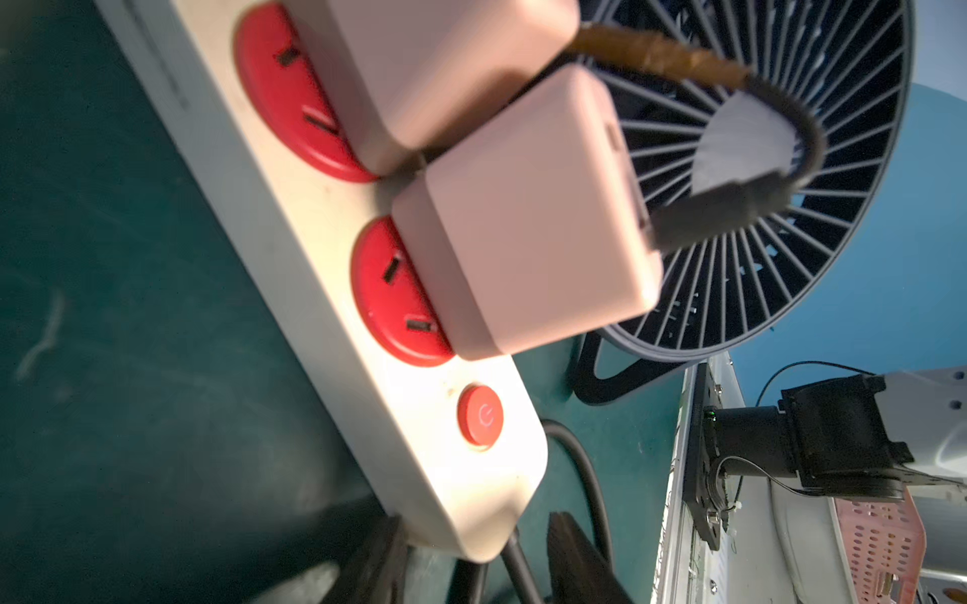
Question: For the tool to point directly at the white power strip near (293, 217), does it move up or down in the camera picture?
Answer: Up

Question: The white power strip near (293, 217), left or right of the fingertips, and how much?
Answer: Left: 37 millimeters

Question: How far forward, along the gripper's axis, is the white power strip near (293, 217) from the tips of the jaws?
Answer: 6 millimeters

